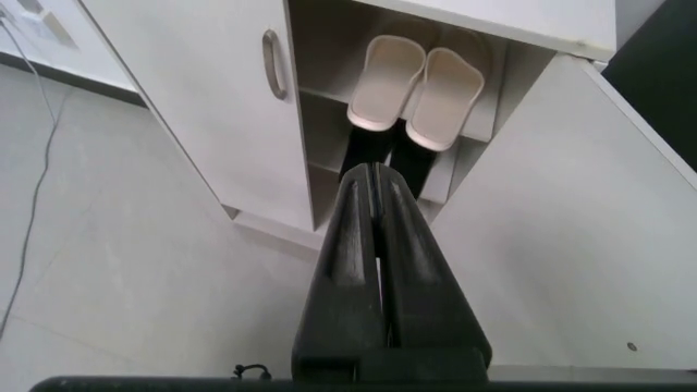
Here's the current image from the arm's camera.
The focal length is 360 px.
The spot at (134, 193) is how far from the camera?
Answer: 125 centimeters
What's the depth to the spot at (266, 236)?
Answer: 115 centimeters
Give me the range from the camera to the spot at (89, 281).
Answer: 111 centimeters
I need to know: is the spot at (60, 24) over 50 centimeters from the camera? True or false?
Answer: True
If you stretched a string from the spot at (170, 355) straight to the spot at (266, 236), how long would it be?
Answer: 44 centimeters
